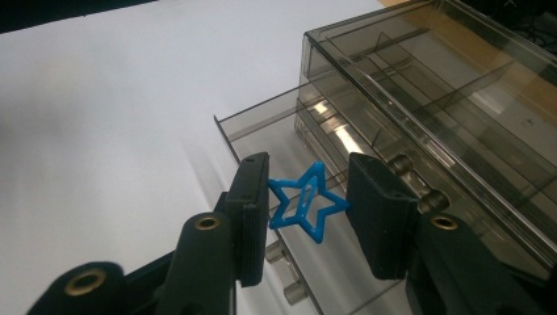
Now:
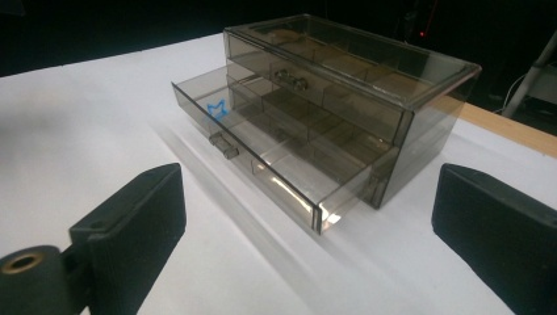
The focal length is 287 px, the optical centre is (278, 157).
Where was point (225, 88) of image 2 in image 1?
[291, 114]
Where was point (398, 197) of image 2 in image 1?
out of view
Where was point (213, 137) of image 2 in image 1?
[271, 247]
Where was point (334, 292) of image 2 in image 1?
out of view
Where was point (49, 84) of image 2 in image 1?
[65, 49]
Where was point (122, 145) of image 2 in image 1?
[146, 182]
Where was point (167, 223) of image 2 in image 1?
on the gripper
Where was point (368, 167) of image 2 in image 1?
out of view
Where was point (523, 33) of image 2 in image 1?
out of view
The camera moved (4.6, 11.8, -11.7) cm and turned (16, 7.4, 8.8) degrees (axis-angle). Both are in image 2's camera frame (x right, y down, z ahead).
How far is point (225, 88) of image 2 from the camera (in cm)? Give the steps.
Same point in image 1: (291, 114)
Lens distortion: small
With the camera's turn undone = (291, 114) rotated by (-16, -7.4, -8.8) degrees = (253, 196)
Shift in y = 196 − 88 = 108 px
Pixels from centre = 196 − 157 = 39 px
Depth = (focal length × move down − pixels from centre × move ahead) / shift = (287 × 11.8 − 39 × (-11.7)) / 108 = (3386.6 − (-456.3)) / 108 = 3842.9 / 108 = 35.6 cm
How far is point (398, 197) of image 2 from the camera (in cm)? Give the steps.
Same point in image 1: out of view, so can't triangulate
Depth ≈ 27.5 cm
